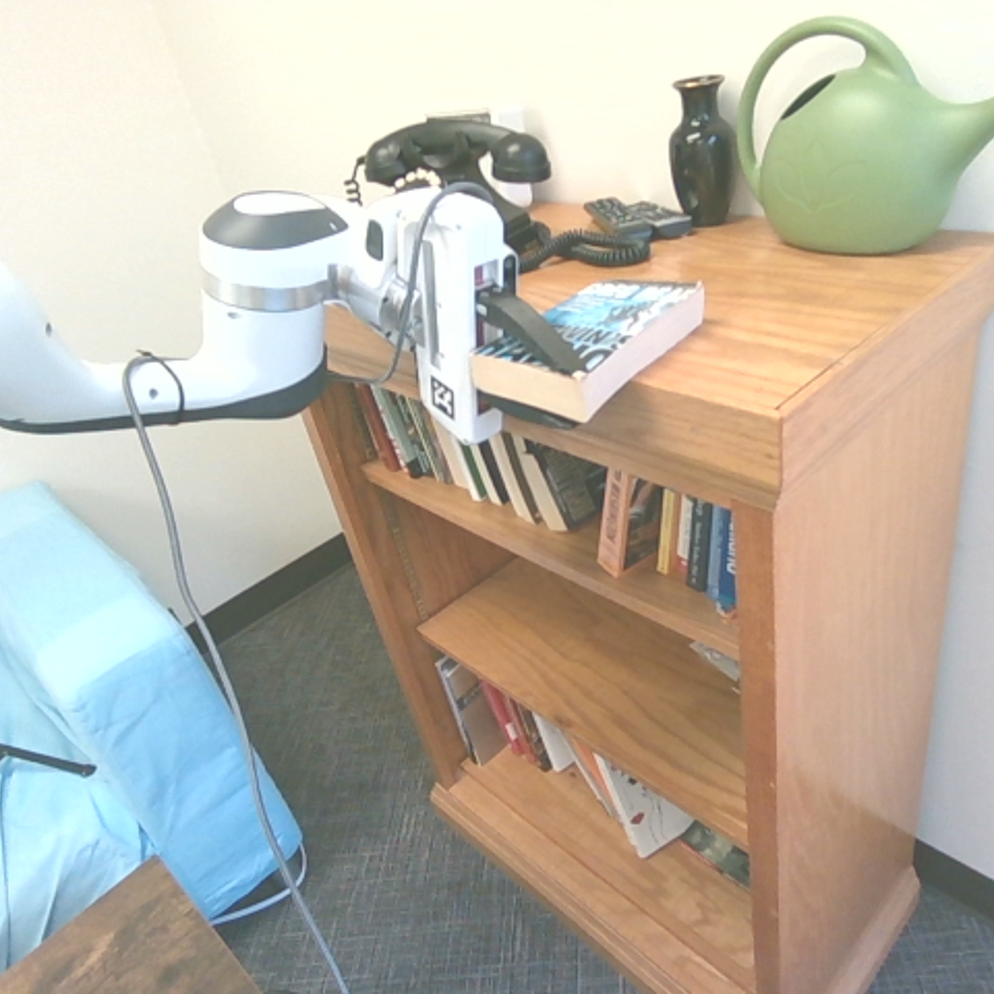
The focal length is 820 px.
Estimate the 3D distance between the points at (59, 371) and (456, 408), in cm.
27.9
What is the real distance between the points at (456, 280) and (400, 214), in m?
0.063
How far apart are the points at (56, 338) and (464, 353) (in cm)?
27.0
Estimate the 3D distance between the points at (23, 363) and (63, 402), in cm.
4.5
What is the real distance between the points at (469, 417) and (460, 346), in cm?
6.5
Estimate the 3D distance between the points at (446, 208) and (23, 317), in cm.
27.2
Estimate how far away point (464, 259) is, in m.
0.579
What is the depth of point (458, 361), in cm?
64.3
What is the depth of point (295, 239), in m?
0.621
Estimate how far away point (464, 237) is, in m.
0.567
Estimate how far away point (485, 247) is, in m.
0.585
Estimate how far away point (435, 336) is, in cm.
65.6
